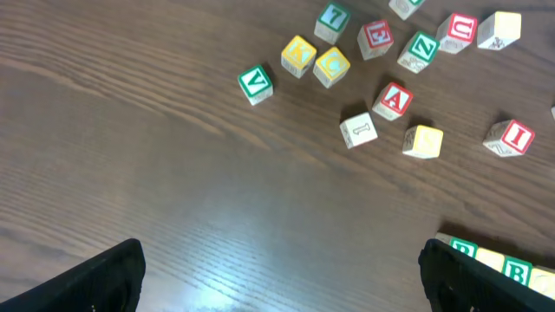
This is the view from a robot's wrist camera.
In the left-right direction, how far is the yellow-faced cube near (299, 52) from the fingers? Report lengths in cm. A rough figure will do.
Answer:
Right: 2 cm.
Which way, and how far, should the hand shift sideways to be centered on the block near (509, 138)? Report lengths in cm. A rough figure will do.
Answer:
Right: 26 cm.
How deep is the yellow-faced cube near (299, 52) relative to the fingertips, in the gripper's pointing direction? Report lengths in cm. A rough figure will do.
Answer:
About 27 cm.
Is the block near (509, 138) still farther away than 40 cm along the line the tool tip is pointing? Return a boolean.
Answer:
False
